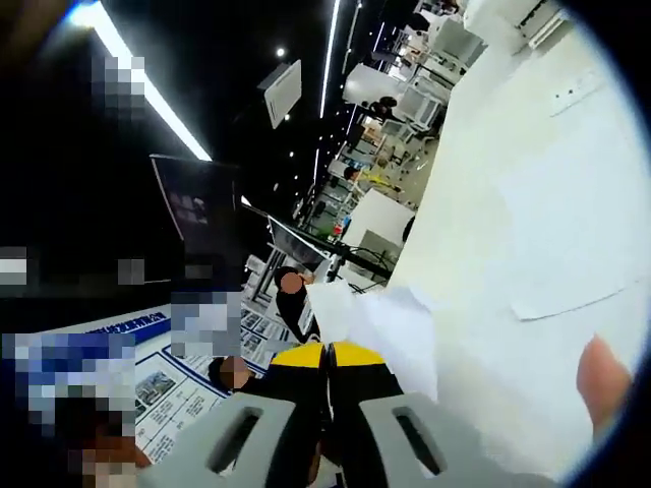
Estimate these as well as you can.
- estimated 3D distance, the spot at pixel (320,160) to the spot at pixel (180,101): 3.90m.
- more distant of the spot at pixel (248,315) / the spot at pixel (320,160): The spot at pixel (320,160).
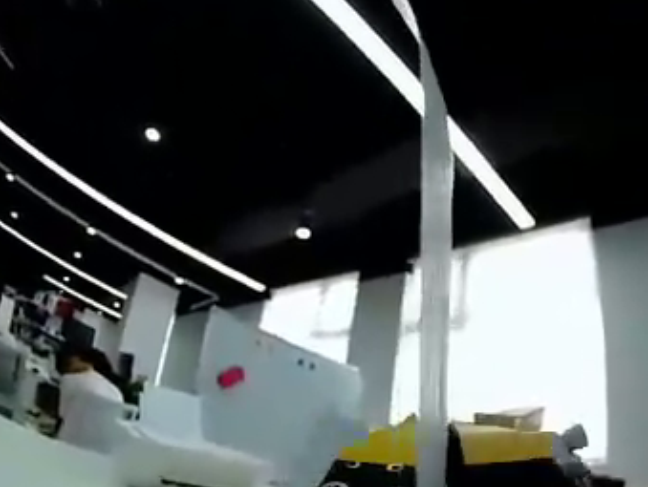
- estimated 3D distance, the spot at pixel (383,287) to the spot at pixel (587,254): 2.09m.
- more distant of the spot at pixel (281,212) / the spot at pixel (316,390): The spot at pixel (281,212).
